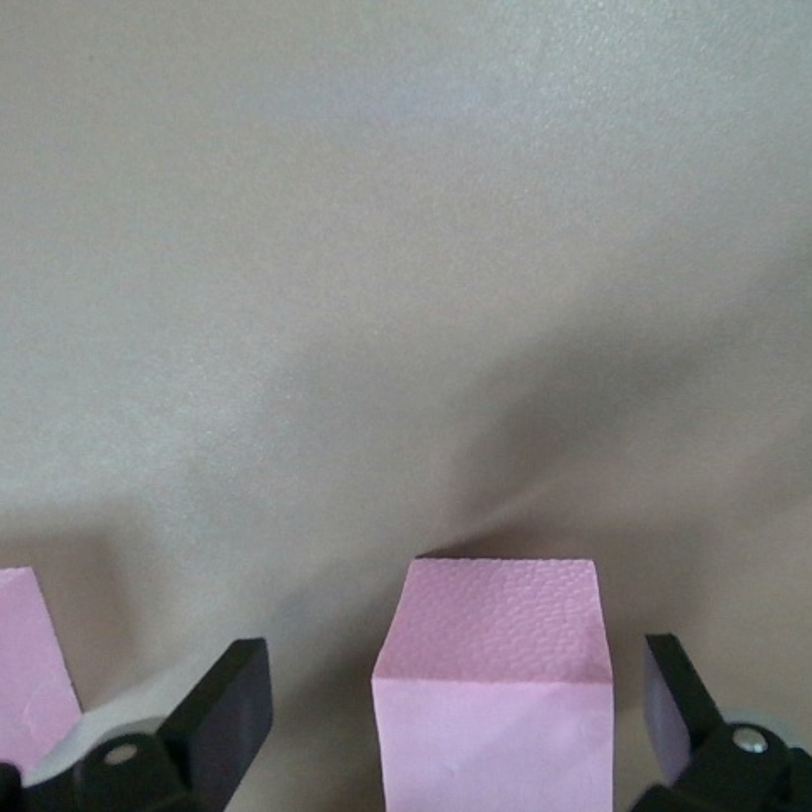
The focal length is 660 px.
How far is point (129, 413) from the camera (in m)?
0.201
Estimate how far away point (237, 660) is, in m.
0.135
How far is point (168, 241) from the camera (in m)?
0.186
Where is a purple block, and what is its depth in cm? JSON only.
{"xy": [491, 675], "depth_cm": 15.1}
